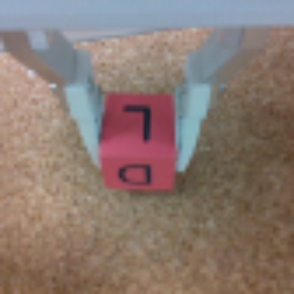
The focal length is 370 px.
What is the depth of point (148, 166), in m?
0.177
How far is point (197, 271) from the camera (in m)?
0.184
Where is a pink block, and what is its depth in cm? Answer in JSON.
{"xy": [138, 152], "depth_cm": 17.1}
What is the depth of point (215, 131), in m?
0.214
